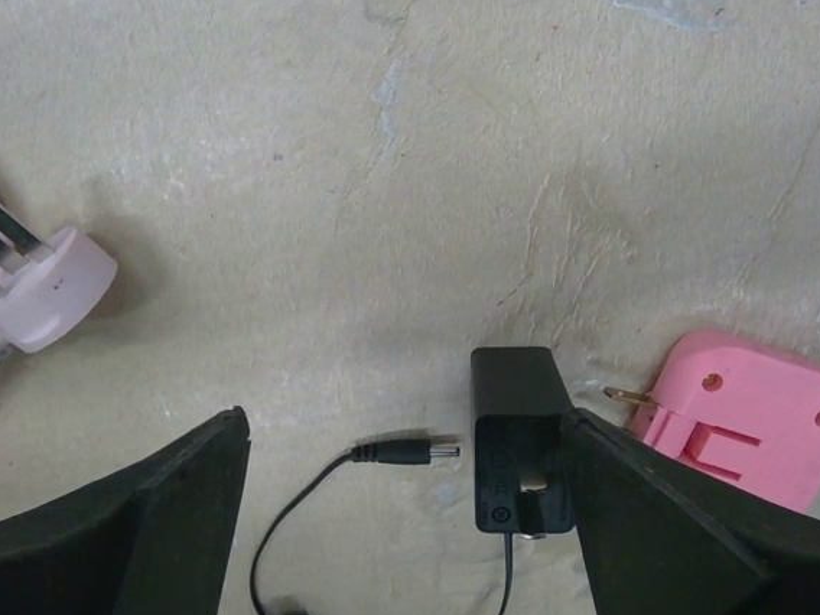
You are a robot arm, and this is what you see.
> Would the plug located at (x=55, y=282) be in the half of this photo touching the neighbouring image if the neighbour went on the right?
no
> To approach the plug from its side facing toward the gripper, should you come in from the right or left, in the camera's view?
right
